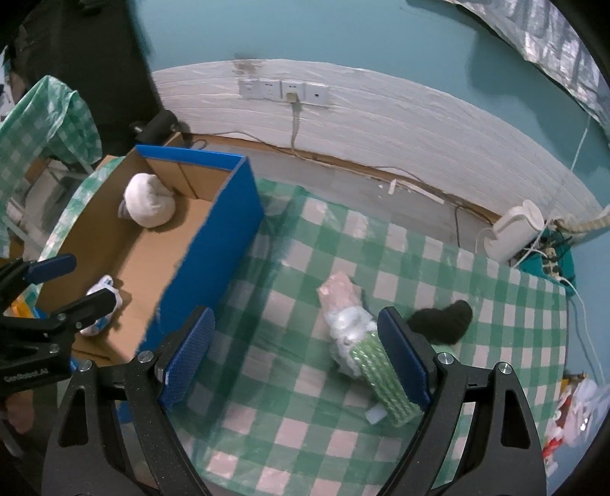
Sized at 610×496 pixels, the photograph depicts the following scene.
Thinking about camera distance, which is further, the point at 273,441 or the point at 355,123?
the point at 355,123

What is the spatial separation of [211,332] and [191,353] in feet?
0.08

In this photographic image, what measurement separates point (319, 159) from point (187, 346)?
3.031 feet

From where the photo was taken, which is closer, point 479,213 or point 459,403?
point 459,403

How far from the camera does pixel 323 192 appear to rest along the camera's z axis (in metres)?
0.85

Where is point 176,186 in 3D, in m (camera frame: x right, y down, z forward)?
(-0.200, -0.102, 0.354)

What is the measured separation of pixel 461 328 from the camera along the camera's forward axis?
8.86 inches

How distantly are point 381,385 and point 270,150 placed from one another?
3.176 feet

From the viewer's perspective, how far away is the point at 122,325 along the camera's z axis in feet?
0.87

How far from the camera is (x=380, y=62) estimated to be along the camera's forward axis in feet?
1.59

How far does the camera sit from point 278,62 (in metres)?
0.59

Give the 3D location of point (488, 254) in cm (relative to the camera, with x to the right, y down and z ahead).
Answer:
(74.5, 2.9, 67.8)

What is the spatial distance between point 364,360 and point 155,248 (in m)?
0.33

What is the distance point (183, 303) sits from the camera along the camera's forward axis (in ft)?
0.65

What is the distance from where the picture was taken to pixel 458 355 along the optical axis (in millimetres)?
240

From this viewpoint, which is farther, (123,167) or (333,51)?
(333,51)

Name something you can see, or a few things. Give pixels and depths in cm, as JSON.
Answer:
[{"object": "tabletop", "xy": [290, 431], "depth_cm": 20.4}]

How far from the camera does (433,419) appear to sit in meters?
0.04
